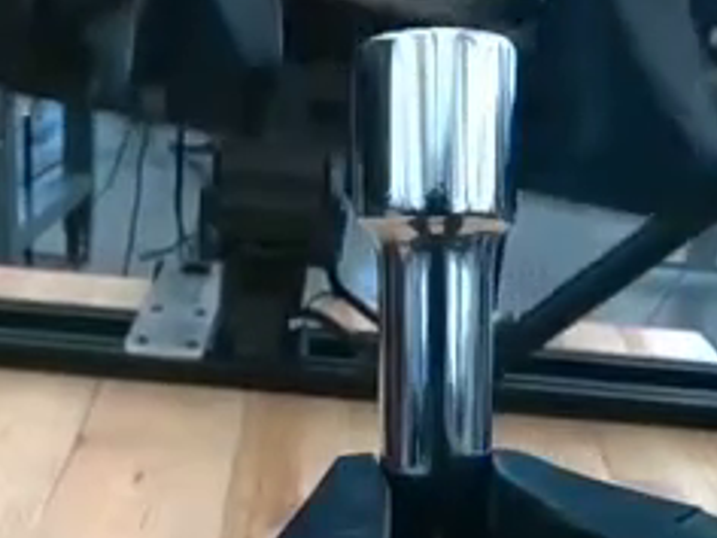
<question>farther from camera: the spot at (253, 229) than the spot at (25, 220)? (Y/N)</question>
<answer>N</answer>
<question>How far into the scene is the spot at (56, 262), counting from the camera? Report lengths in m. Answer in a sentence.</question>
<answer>It's 2.61 m away.</answer>
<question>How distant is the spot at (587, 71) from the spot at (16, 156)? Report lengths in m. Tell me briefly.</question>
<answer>Straight line: 2.15 m.</answer>
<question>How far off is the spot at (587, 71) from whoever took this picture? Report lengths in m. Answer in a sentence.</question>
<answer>The depth is 0.15 m.</answer>
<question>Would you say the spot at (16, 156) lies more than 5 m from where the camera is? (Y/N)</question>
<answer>N</answer>
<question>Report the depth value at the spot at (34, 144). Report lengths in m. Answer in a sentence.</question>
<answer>It's roughly 2.41 m from the lens.</answer>
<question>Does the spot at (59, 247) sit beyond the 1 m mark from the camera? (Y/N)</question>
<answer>Y</answer>
